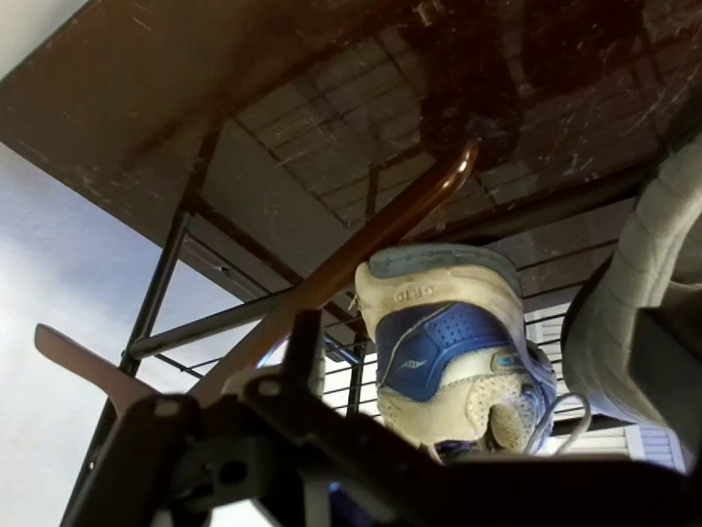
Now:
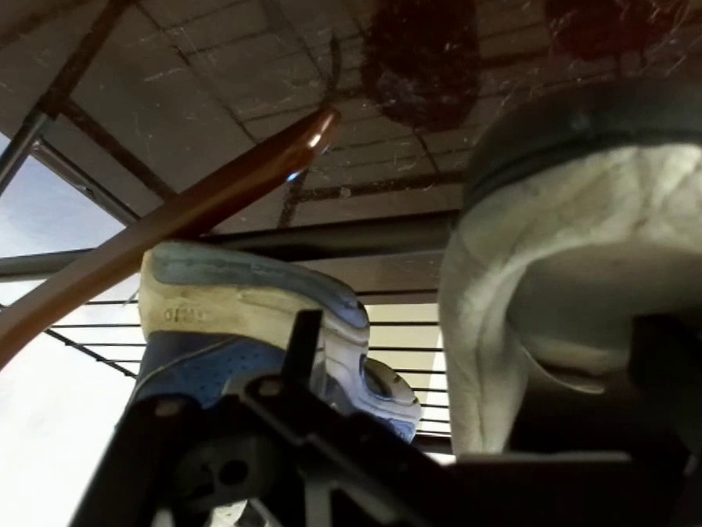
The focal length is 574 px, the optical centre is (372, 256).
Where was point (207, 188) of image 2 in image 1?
[391, 213]
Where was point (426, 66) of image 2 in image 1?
[504, 106]
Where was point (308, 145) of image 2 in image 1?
[459, 170]
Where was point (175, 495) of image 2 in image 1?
on the gripper
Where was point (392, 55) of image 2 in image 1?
[477, 104]
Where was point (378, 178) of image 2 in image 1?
[467, 208]
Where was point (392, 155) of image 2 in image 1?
[479, 185]
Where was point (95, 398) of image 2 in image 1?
hidden
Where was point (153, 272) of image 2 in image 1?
[374, 274]
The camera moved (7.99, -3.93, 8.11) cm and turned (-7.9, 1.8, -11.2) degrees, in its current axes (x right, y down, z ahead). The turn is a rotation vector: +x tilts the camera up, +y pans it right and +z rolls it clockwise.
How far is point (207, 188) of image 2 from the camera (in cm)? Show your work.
In image 1: (391, 213)
Lens distortion: small
With the camera's turn undone = (391, 213) rotated by (7.9, -1.8, 11.2) degrees = (389, 136)
Disparity in x = 389 - 207 = 182 px
Pixels from centre = 389 - 372 = 17 px
Depth = (focal length * move right - pixels from centre * move ahead) / disparity = (574 * 7.99 - 17 * 8.11) / 182 = (4586.26 - 137.87) / 182 = 4448.39 / 182 = 24.4 cm
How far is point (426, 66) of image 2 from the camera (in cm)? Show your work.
In image 1: (504, 106)
Lens distortion: small
With the camera's turn undone = (504, 106) rotated by (7.9, -1.8, 11.2) degrees = (526, 48)
Disparity in x = 526 - 426 = 100 px
Pixels from centre = 526 - 372 = 154 px
Depth = (focal length * move right - pixels from centre * move ahead) / disparity = (574 * 7.99 - 154 * 8.11) / 100 = (4586.26 - 1248.94) / 100 = 3337.32 / 100 = 33.4 cm
